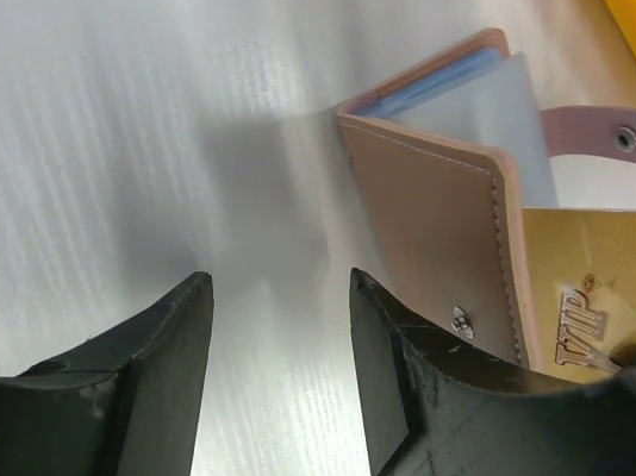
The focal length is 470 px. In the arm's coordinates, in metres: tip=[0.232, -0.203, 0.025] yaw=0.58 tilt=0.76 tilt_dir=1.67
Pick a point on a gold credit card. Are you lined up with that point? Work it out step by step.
Gold credit card: at (588, 257)
Where the gripper would land, going straight down: (264, 271)
Offset right in the image ≈ 0.045 m
Offset up in the image ≈ 0.021 m
Image right, in the arm's axes = (cos(yaw), sin(yaw)) = (cos(0.58), sin(0.58)) = (0.836, 0.548)
Image up, in the arm's axes = (-sin(yaw), cos(yaw)) = (-0.548, 0.836)
Move = offset right · image right + offset up · image up = 0.045 · (0.836, 0.548) + 0.021 · (-0.548, 0.836) = (0.026, 0.042) m
Goal = tip + move = (0.232, -0.203) + (0.026, 0.042) = (0.258, -0.161) m
Distance to move = √(0.026² + 0.042²) = 0.049 m
Lined up (within 0.02 m)? 0.049 ≥ 0.02, so no
